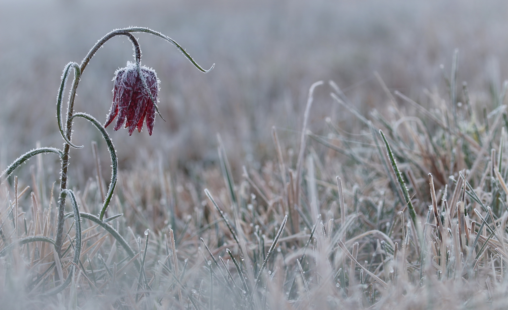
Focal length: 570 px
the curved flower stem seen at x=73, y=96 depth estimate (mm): 296
